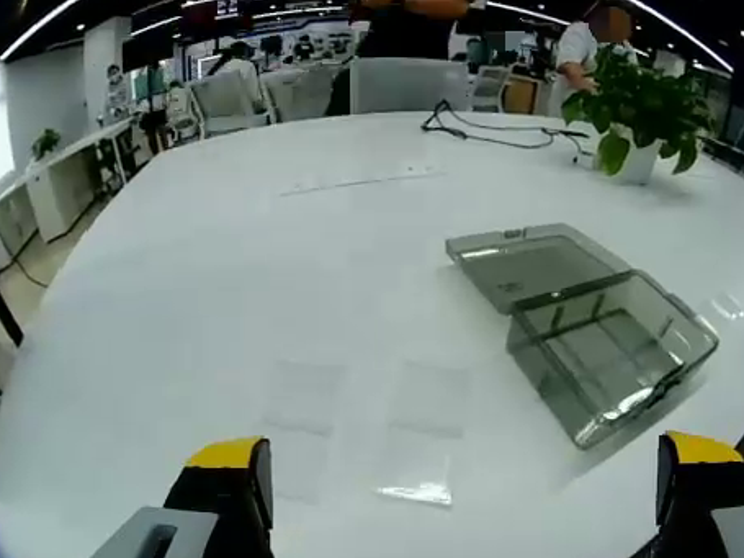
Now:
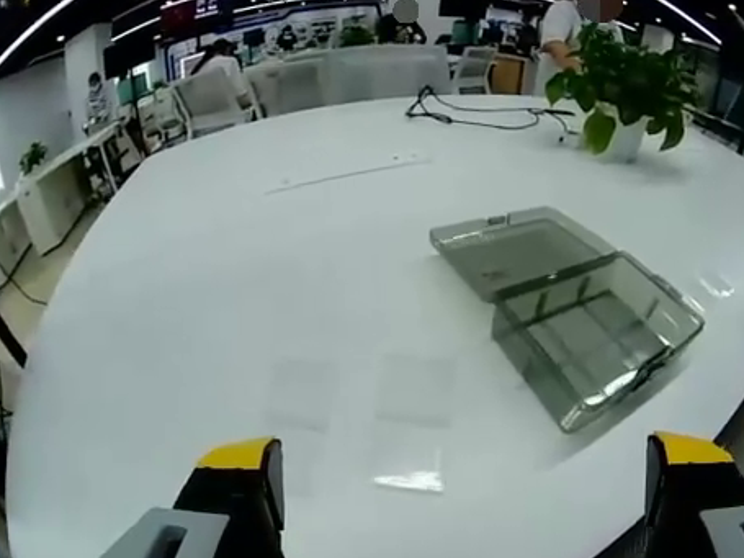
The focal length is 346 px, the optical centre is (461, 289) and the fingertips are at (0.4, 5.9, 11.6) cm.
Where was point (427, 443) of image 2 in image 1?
[436, 454]
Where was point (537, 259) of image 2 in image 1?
[553, 274]
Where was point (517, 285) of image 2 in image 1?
[534, 298]
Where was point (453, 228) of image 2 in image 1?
[469, 239]
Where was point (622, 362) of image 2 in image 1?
[636, 380]
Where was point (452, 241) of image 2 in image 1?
[468, 252]
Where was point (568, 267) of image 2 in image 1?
[583, 283]
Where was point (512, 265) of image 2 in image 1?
[528, 279]
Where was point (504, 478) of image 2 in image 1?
[516, 493]
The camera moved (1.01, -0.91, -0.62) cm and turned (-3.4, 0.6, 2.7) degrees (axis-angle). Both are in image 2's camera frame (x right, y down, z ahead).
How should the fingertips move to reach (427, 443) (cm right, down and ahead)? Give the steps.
Same point in image 1: (436, 454)
Lens distortion: too large to triangulate
Depth by eye ~ 21.3 cm
Right of the camera ~ -2.3 cm
Down from the camera ~ 10.3 cm
From the fingertips = (right, down, depth) - fingertips = (-2.3, 10.3, 21.3) - (0.4, 5.9, 11.6) = (-2.7, 4.4, 9.7) cm
Between the fingers? no
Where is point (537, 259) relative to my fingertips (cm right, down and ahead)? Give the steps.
Same point in image 1: (553, 274)
Lens distortion: too large to triangulate
Depth by eye ~ 33.1 cm
Right of the camera = (x - centre x) * depth / focal length = (537 - 461) * 33.1 / 346 = 7.3 cm
Down from the camera = (y - centre y) * depth / focal length = (259 - 289) * 33.1 / 346 = -2.9 cm
From the fingertips = (right, down, depth) - fingertips = (7.3, -2.9, 33.1) - (0.4, 5.9, 11.6) = (6.9, -8.8, 21.5) cm
Between the fingers? no
